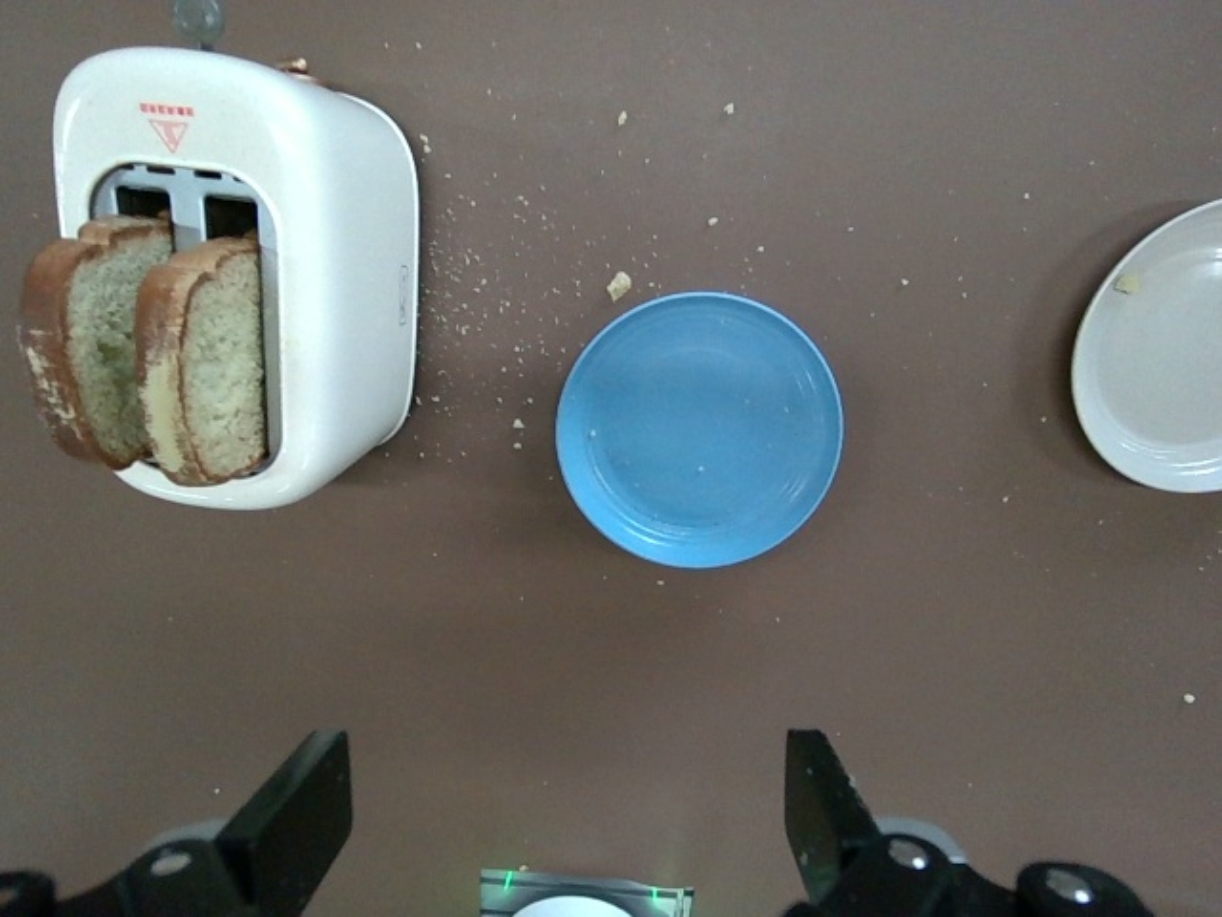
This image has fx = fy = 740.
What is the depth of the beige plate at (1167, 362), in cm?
50.4
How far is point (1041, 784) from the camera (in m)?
0.620
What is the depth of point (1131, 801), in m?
0.623
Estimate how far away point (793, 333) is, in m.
0.486
